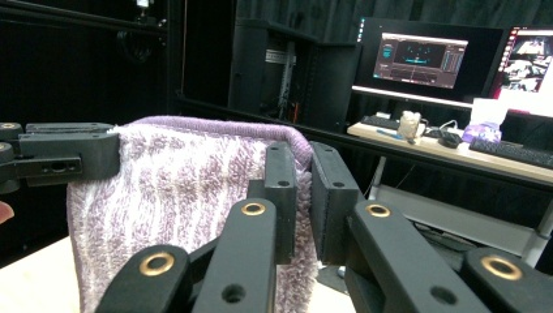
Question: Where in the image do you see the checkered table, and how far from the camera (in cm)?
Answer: I don't see a checkered table.

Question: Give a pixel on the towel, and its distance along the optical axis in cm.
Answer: [176, 196], 13.9 centimeters

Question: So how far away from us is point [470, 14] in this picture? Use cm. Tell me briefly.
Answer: Roughly 156.6 centimeters.

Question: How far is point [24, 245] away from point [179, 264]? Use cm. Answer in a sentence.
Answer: I get 144.9 centimeters.

